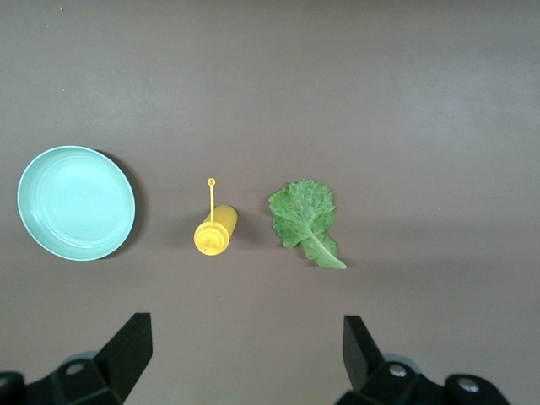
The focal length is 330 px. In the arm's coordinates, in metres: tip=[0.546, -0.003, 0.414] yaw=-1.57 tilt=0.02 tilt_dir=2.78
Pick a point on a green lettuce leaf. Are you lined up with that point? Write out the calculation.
Green lettuce leaf: at (302, 207)
Spot straight below the gripper: (265, 205)
Offset right in the picture ≈ 0.064 m
Offset up in the picture ≈ 0.000 m
Picture right, in the arm's axes = (cos(yaw), sin(yaw)) = (cos(-1.57), sin(-1.57)) = (0.001, -1.000)
Picture up, in the arm's axes = (-sin(yaw), cos(yaw)) = (1.000, 0.001)
Move = offset right × picture right + offset up × picture up = 0.064 × (0.001, -1.000) + 0.000 × (1.000, 0.001) = (0.000, -0.064) m
New position = tip + move = (0.546, -0.003) + (0.000, -0.064) = (0.546, -0.067) m
Length of the move = √(0.000² + (-0.064)²) = 0.064 m
Lined up (within 0.02 m)? 0.064 ≥ 0.02, so no
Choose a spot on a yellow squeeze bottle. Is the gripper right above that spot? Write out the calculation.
Yellow squeeze bottle: at (213, 235)
Spot straight below the gripper: (265, 205)
Offset right in the picture ≈ -0.066 m
Offset up in the picture ≈ -0.017 m
Picture right, in the arm's axes = (cos(yaw), sin(yaw)) = (cos(-1.57), sin(-1.57)) = (0.001, -1.000)
Picture up, in the arm's axes = (-sin(yaw), cos(yaw)) = (1.000, 0.001)
Move = offset right × picture right + offset up × picture up = -0.066 × (0.001, -1.000) + (-0.017) × (1.000, 0.001) = (-0.017, 0.066) m
New position = tip + move = (0.546, -0.003) + (-0.017, 0.066) = (0.529, 0.063) m
Length of the move = √((-0.017)² + 0.066²) = 0.068 m
Lined up (within 0.02 m)? 0.068 ≥ 0.02, so no
